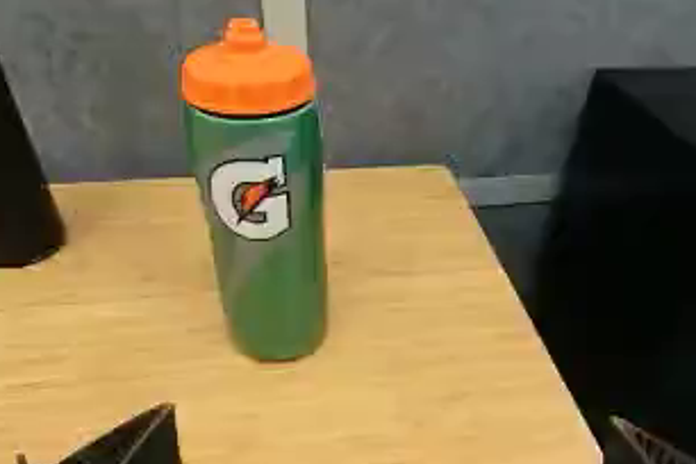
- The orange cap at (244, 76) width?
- 6.4 centimeters
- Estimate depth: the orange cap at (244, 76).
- 26.7 centimeters
